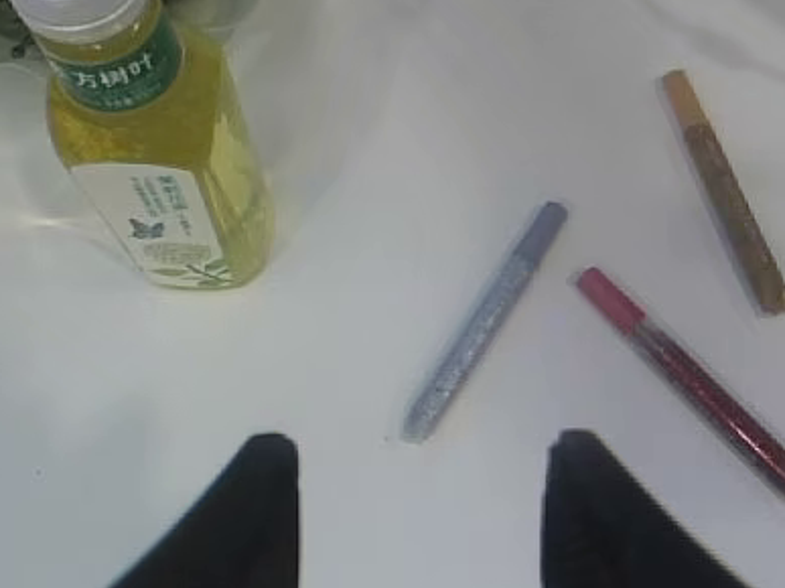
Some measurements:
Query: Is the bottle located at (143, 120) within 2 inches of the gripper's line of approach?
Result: no
